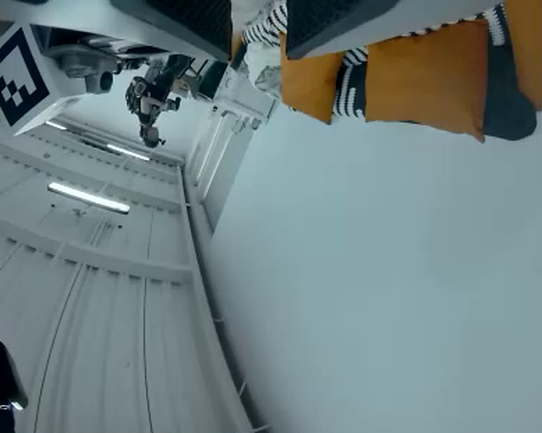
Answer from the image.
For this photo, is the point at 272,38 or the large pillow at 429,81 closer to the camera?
the large pillow at 429,81
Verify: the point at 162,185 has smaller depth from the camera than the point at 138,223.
no
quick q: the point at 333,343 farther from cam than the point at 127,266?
no
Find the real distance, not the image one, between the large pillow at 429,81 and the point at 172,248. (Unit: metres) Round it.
about 3.1 m
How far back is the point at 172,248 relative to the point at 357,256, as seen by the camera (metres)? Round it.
about 1.8 m
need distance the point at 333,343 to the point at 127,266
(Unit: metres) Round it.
about 2.1 m
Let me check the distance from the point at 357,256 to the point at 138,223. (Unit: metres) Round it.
about 3.1 m
